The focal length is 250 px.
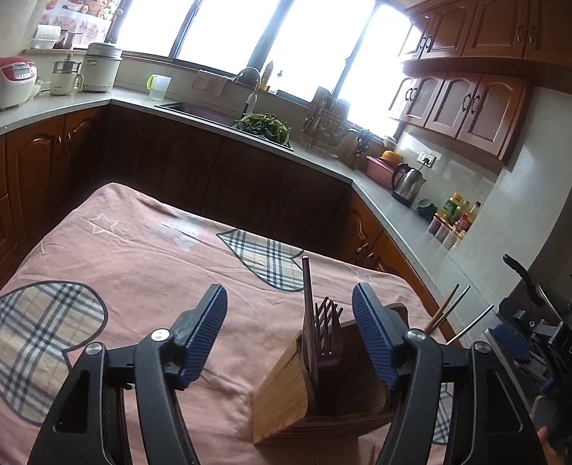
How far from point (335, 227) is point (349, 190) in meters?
0.209

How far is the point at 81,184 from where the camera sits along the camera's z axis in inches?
38.28

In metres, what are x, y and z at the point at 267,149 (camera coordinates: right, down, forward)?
(-0.092, -0.403, 1.162)

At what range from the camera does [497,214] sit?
0.683 metres

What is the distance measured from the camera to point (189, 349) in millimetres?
72

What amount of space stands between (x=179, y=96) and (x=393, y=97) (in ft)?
5.120

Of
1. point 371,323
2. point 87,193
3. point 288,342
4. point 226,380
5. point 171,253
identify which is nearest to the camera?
point 371,323

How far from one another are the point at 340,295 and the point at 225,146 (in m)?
0.950

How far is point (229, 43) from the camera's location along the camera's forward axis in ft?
4.708

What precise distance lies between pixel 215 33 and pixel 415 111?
156.4 centimetres

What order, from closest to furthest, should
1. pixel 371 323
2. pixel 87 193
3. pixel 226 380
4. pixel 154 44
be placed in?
pixel 371 323 → pixel 226 380 → pixel 87 193 → pixel 154 44

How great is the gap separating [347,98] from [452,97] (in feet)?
3.056

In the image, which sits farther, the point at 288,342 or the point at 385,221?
the point at 385,221

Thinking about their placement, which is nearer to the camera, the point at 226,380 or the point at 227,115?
the point at 226,380

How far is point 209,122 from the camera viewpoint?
1.096m

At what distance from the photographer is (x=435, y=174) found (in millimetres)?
1358

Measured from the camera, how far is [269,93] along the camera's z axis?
4.871 feet

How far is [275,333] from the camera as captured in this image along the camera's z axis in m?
0.332

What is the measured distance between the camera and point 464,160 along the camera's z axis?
112.8 centimetres

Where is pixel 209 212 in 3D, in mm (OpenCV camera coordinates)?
(-423, -111, 1319)

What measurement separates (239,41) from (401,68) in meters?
1.237

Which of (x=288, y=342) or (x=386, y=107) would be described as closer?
(x=288, y=342)

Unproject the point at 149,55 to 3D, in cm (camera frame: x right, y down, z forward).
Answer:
(-108.6, -137.5, 134.6)
